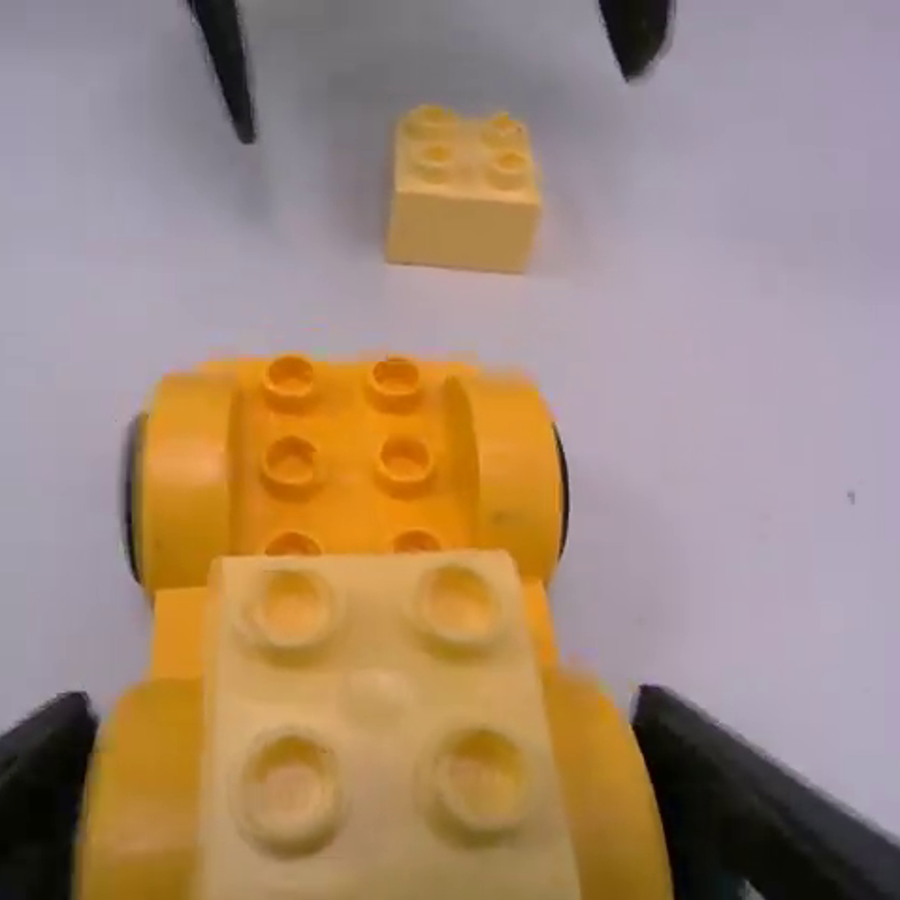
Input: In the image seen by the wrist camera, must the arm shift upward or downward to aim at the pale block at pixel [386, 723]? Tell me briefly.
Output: Nudge it up.
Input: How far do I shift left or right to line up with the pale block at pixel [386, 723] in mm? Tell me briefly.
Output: It's 2 mm right.
